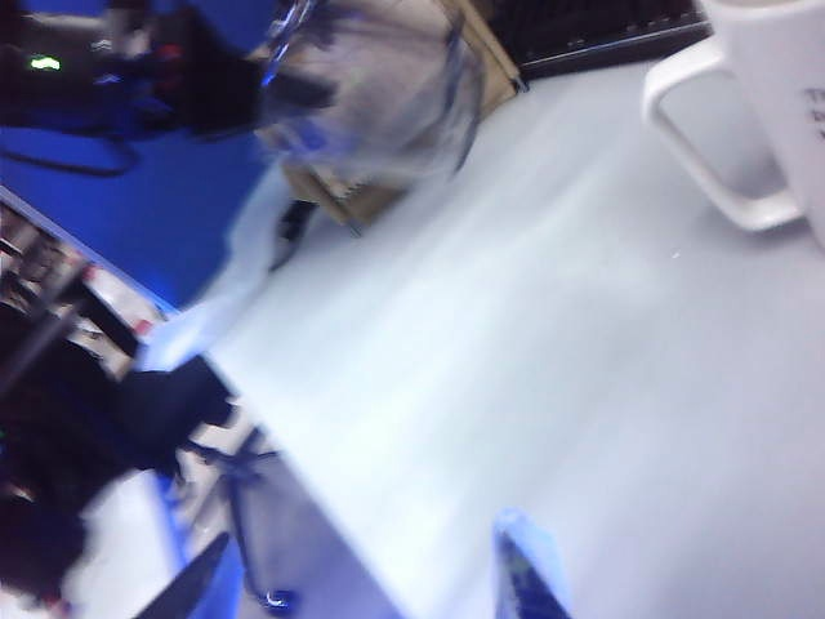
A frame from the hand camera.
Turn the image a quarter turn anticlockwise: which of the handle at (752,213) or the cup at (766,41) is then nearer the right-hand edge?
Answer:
The handle
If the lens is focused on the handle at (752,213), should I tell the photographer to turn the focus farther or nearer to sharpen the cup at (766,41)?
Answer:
Nearer
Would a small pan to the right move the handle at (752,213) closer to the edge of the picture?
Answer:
No
